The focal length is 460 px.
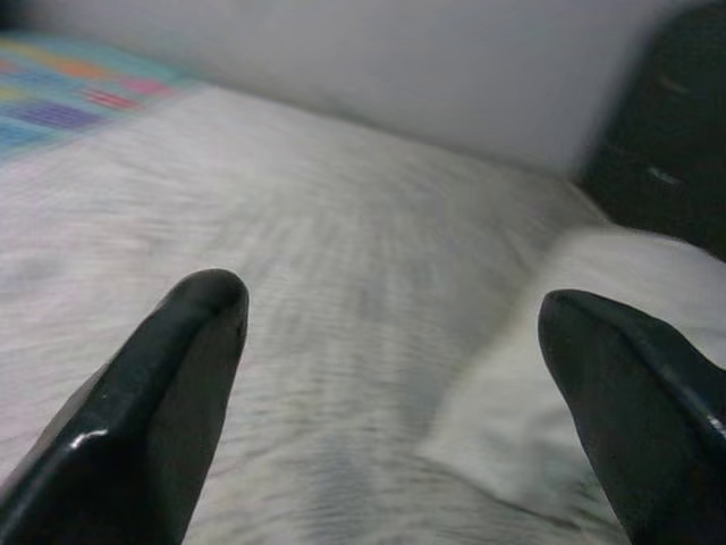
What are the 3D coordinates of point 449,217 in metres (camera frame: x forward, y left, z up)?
(0.833, -0.145, 0.096)

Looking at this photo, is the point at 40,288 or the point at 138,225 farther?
the point at 138,225

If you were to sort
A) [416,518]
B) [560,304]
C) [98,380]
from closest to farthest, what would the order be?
[98,380] < [560,304] < [416,518]

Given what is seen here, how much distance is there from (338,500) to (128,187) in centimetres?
51.7

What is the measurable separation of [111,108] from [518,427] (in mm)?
886

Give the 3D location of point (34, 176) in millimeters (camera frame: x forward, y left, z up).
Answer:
(603, 436, 123)

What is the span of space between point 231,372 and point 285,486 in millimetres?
279

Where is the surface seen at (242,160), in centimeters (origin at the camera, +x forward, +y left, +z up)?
(81.8, 22.3, 19.5)

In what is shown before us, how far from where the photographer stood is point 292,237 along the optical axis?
0.634 metres

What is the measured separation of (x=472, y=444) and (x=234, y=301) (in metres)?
0.352

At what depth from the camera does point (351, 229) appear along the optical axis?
69.9 centimetres

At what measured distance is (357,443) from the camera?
38.4 centimetres

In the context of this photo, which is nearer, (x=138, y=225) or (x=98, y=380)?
(x=98, y=380)

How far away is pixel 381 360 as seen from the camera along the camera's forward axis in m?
0.474

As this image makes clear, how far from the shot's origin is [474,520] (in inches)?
13.88

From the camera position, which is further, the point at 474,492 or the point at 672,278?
the point at 672,278

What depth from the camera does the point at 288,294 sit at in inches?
20.70

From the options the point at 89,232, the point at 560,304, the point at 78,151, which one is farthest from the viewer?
the point at 78,151

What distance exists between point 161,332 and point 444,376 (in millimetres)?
433

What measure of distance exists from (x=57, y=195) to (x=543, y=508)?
63.9cm

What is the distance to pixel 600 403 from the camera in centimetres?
8.0

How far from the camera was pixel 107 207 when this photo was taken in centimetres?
58.5

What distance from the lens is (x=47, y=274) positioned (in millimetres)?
458
